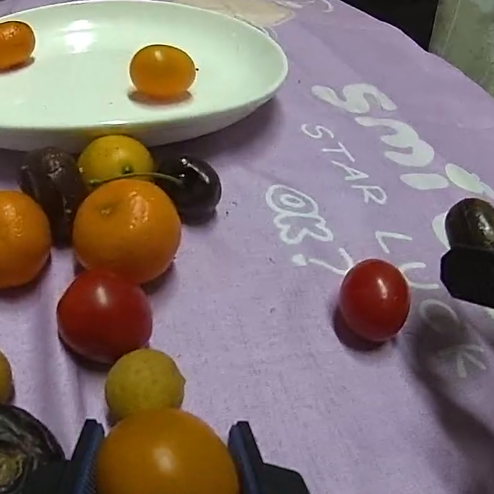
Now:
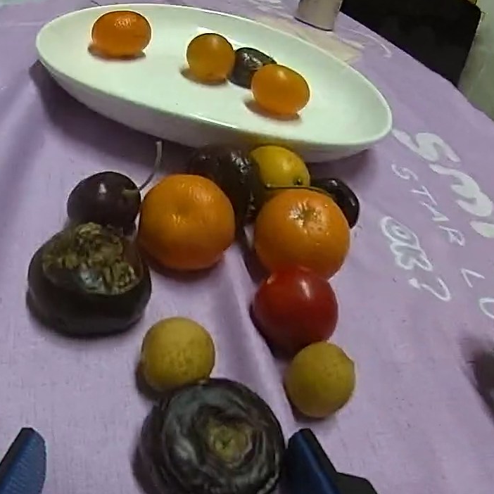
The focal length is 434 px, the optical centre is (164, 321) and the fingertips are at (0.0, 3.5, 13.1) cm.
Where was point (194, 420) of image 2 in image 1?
out of view
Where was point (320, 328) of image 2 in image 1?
[127, 336]
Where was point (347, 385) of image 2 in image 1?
[160, 396]
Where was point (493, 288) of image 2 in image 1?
[422, 249]
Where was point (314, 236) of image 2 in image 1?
[120, 233]
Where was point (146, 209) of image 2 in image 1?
out of view
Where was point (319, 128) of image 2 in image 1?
[206, 101]
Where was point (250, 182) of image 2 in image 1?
[63, 185]
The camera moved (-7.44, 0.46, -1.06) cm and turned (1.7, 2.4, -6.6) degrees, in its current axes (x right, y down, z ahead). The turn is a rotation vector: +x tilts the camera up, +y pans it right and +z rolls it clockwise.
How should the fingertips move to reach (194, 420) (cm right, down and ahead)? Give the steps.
Same point in image 1: out of view, so can't triangulate
Depth by eye: about 11.3 cm
Right of the camera = (x - centre x) * depth / focal length = (194 - 164) * 11.3 / 434 = 0.8 cm
Down from the camera = (y - centre y) * depth / focal length = (420 - 321) * 11.3 / 434 = 2.6 cm
From the fingertips = (right, down, depth) - fingertips = (0.8, 2.6, 11.3) - (0.0, 3.5, 13.1) = (0.8, -0.9, -1.8) cm
Between the fingers? maybe
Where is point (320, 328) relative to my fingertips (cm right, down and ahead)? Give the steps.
Same point in image 1: (127, 336)
Lens distortion: small
With the camera's turn undone = (127, 336) rotated by (-1.7, -2.4, 6.6) degrees = (106, 344)
Shift in x = 106 - 320 = -214 px
Pixels from centre = 106 - 164 = -58 px
Depth = (focal length * move right - pixels from centre * move ahead) / shift = (434 * (-7.44) - (-58) * (-1.06)) / (-214) = (-3228.96 - 61.48) / (-214) = -3290.44 / (-214) = 15.4 cm
Right of the camera: about 5.8 cm
Down from the camera: about 0.2 cm
From the fingertips = (right, down, depth) - fingertips = (5.8, 0.2, 15.4) - (0.0, 3.5, 13.1) = (5.8, -3.3, 2.3) cm
Between the fingers? no
